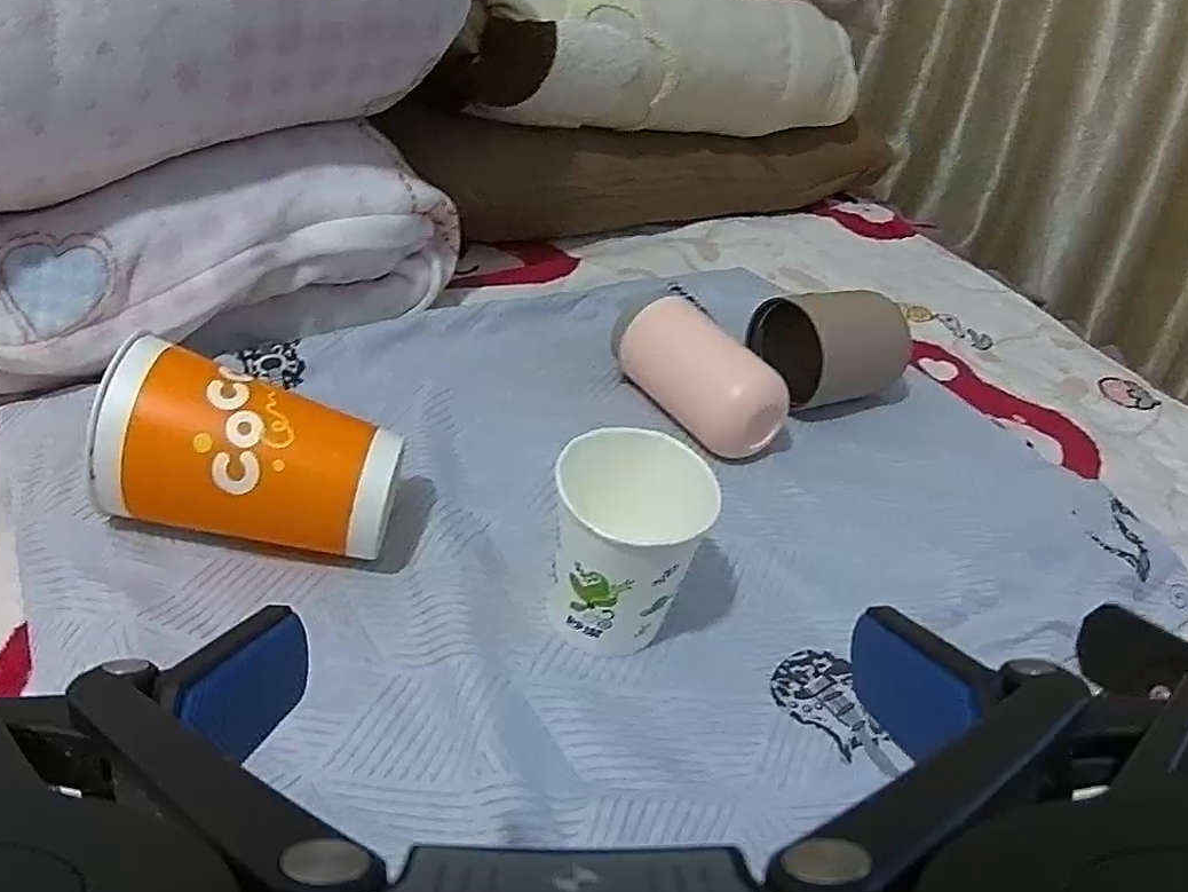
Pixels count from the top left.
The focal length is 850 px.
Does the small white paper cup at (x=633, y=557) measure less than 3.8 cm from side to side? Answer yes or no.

No

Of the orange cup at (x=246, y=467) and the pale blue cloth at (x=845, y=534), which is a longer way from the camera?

Farther: the pale blue cloth

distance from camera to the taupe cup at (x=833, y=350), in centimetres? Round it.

Close to 53 cm.

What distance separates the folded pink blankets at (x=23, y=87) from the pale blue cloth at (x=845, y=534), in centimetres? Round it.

I'd say 50 cm.

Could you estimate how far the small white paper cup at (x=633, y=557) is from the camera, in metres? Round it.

0.32 m or so.

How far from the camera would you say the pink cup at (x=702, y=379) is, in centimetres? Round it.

About 50 cm from the camera.

